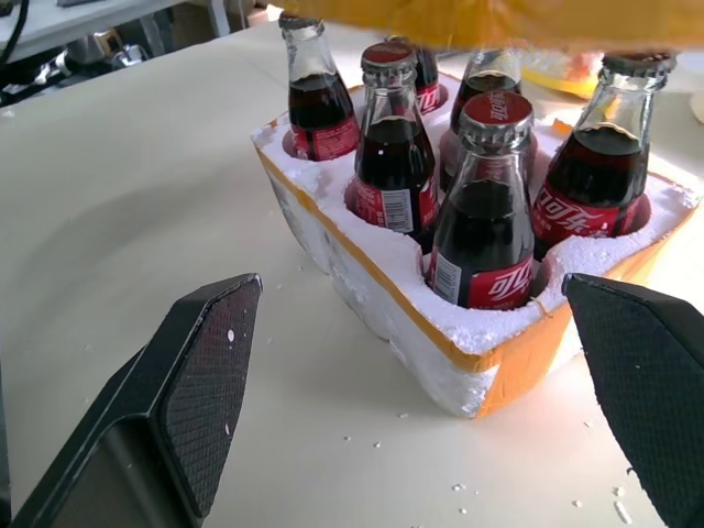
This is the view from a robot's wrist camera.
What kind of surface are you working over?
You are working over a smooth, pale tabletop.
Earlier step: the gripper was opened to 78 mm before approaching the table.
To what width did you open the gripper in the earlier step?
The gripper was opened to 78 mm.
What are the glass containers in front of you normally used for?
They are normally used for holding a drink.
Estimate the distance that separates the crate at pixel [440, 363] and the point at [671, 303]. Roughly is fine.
150mm.
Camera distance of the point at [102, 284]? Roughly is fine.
388mm.
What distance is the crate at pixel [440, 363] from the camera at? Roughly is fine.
216mm.
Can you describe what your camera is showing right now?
Two black gripper fingers are in front of a white foam holder edged with orange tape, which holds several capped glass bottles of dark drink with red labels on a pale table.
